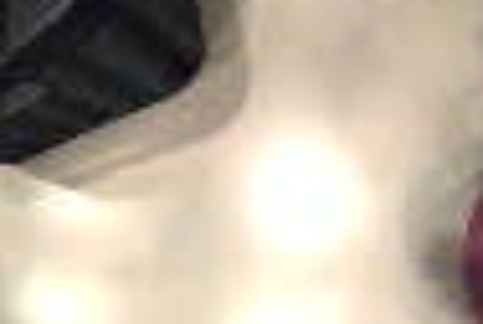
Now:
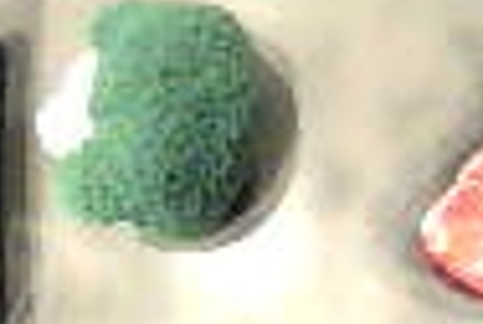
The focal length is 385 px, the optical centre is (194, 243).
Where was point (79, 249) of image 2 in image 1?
out of view
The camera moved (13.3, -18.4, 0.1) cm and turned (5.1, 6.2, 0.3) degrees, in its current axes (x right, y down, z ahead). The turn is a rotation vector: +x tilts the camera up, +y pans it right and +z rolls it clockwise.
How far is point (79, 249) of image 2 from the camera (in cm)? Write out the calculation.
Match in image 1: out of view, so can't triangulate
Depth ≈ 28.2 cm
